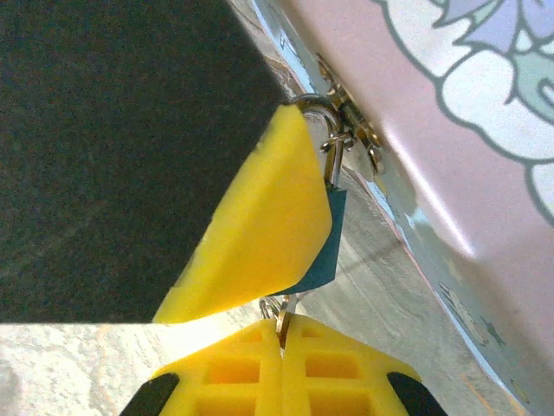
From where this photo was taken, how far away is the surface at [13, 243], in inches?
1.2 in
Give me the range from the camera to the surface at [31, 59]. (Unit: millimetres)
27 mm
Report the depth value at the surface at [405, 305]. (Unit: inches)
4.4 in
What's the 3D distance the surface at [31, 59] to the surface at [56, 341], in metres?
0.151 m
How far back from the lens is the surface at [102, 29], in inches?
1.2 in
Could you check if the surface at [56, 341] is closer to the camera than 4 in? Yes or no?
no
